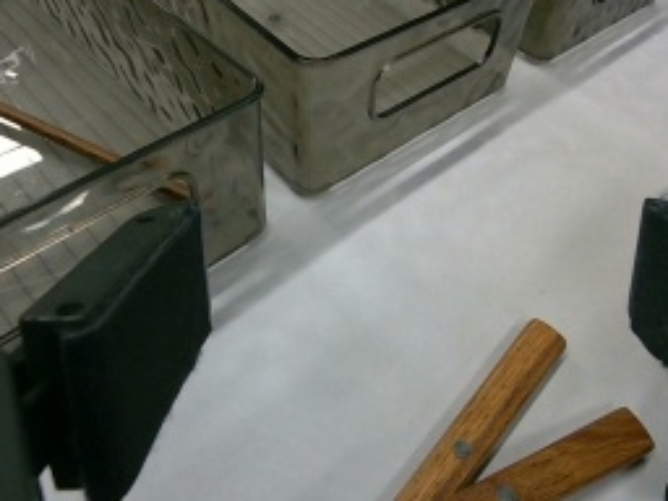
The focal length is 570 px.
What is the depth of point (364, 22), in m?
0.361
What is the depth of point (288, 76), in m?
0.214
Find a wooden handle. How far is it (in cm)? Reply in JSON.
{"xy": [463, 452], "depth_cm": 18.2}
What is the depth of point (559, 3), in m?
0.320
